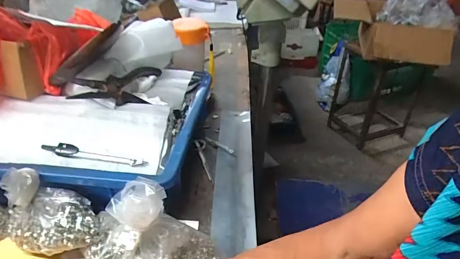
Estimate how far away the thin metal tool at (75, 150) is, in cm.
36.4
